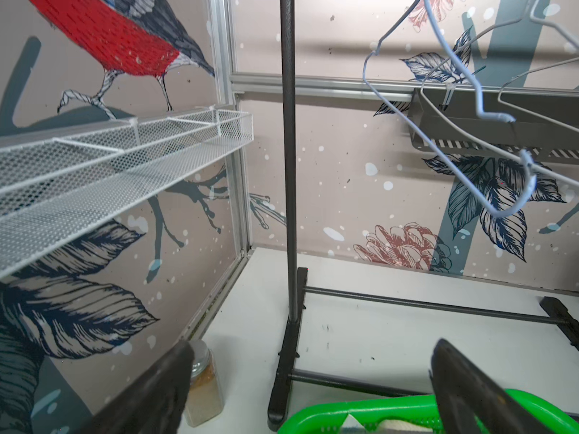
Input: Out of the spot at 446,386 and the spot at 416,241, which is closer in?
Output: The spot at 446,386 is nearer the lens.
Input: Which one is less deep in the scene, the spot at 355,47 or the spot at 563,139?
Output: Should be the spot at 563,139.
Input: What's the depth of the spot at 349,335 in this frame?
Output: 48.1 cm, roughly.
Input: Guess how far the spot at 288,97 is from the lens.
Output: Estimated at 30.1 cm.
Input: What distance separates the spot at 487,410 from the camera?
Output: It's roughly 6.3 cm from the lens.
